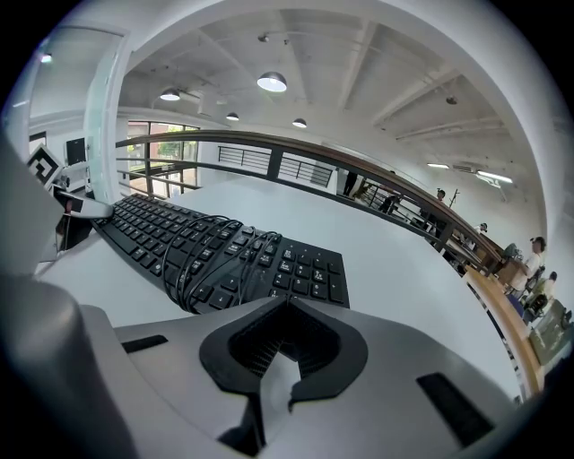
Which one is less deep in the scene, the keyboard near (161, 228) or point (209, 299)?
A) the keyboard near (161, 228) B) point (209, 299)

B) point (209, 299)

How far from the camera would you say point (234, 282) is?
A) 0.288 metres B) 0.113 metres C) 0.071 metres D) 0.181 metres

B) 0.113 metres

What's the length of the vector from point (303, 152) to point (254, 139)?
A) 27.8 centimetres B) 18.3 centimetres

A) 27.8 centimetres

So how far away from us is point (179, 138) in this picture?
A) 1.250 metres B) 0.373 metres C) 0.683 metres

C) 0.683 metres

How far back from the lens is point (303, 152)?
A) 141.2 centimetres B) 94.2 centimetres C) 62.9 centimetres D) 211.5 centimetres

C) 62.9 centimetres

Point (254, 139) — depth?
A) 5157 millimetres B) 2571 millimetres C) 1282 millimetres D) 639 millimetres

D) 639 millimetres

